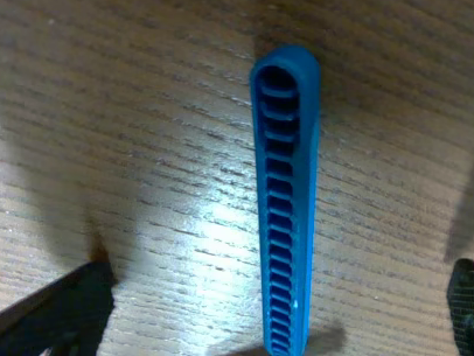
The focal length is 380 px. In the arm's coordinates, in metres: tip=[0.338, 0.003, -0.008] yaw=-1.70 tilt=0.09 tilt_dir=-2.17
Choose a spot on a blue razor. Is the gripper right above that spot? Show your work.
Blue razor: pixel (284, 77)
Spot straight below the gripper: (270, 281)
Error right in the picture ≈ 0.002 m
Error up in the picture ≈ 0.054 m
Picture right, in the arm's axes = (cos(yaw), sin(yaw)) = (cos(-1.70), sin(-1.70)) = (-0.129, -0.992)
Picture up, in the arm's axes = (-sin(yaw), cos(yaw)) = (0.992, -0.129)
Move = error right · picture right + error up · picture up = 0.002 · (-0.129, -0.992) + 0.054 · (0.992, -0.129) = (0.053, -0.009) m
Goal = tip + move = (0.338, 0.003) + (0.053, -0.009) = (0.391, -0.006) m
Length of the move = √(0.053² + (-0.009)²) = 0.054 m
Lined up (within 0.02 m)? 0.054 ≥ 0.02, so no
